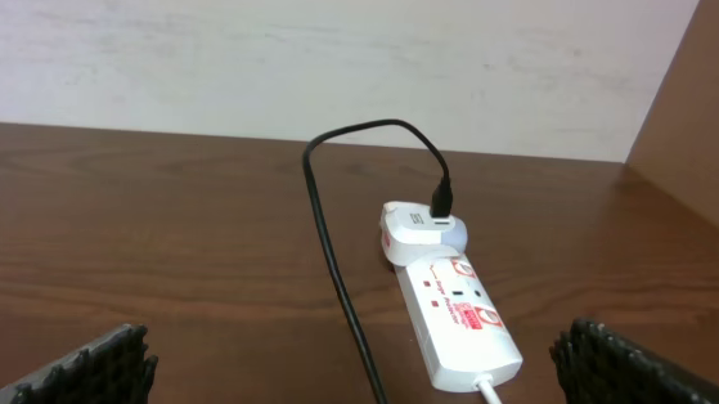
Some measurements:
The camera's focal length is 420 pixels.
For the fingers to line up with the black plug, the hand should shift 0.083 m to the right.
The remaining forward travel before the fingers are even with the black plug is 0.261 m.
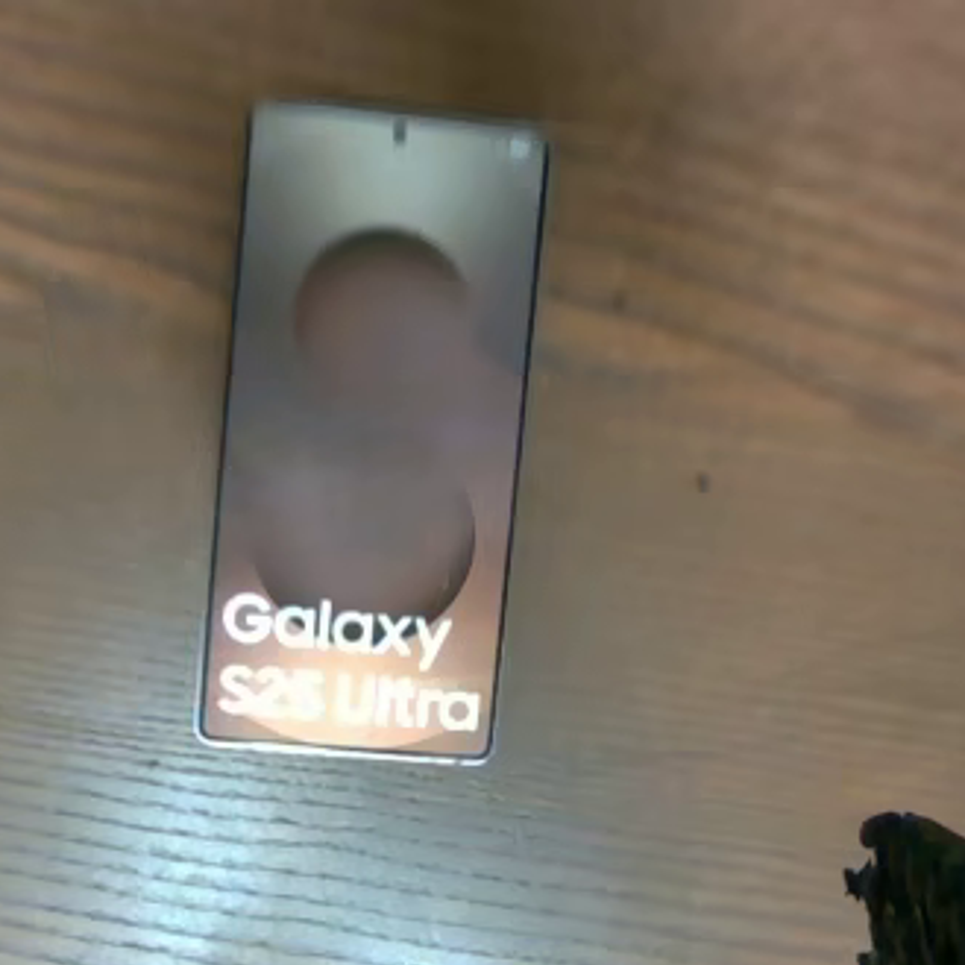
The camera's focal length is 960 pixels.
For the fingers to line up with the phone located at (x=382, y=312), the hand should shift 0.011 m to the left.
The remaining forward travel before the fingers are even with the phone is 0.173 m.
